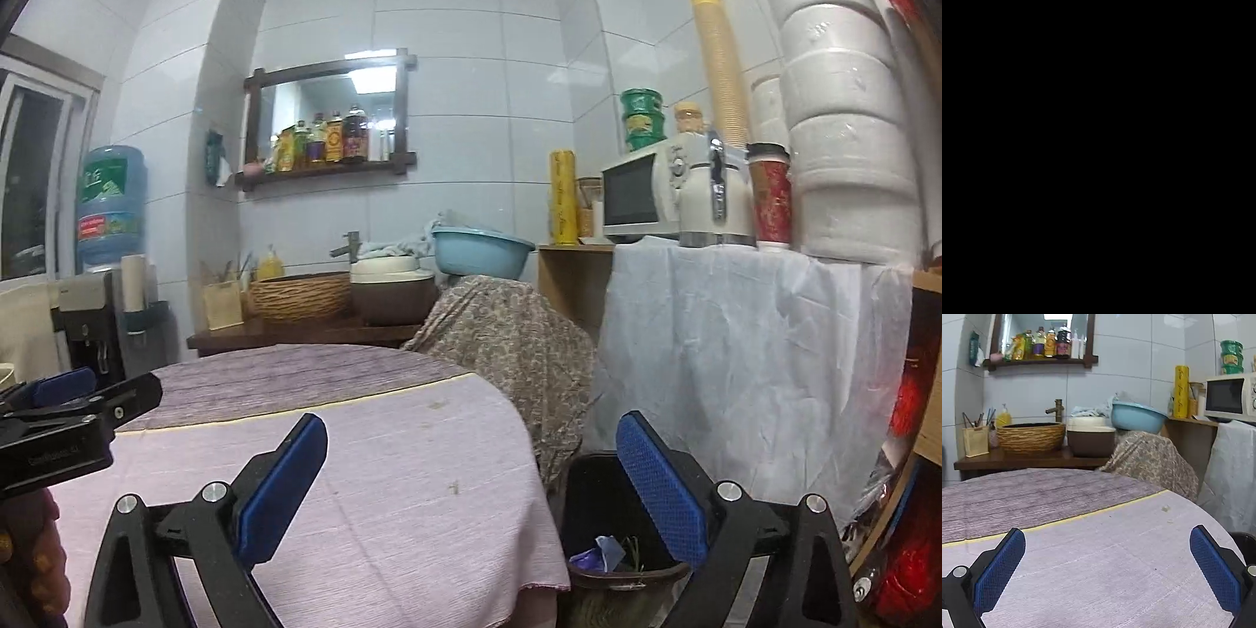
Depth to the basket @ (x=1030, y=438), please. Approx. 36.5 inches
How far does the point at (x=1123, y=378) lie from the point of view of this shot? Approx. 52.4 inches
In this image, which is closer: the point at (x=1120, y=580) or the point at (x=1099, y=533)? The point at (x=1120, y=580)
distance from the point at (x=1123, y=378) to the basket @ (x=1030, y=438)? Approx. 31.8 inches
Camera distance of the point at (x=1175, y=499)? Approx. 20.7 inches
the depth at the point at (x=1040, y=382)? Approx. 48.8 inches
